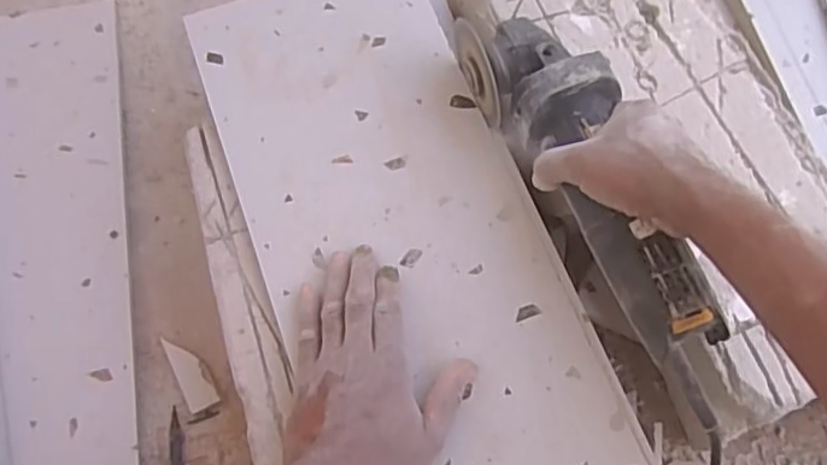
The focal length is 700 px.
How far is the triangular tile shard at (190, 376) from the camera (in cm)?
58.2
